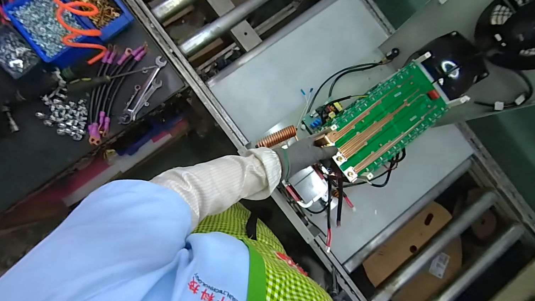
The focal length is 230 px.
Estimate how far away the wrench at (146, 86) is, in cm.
69.3
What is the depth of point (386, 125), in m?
0.49
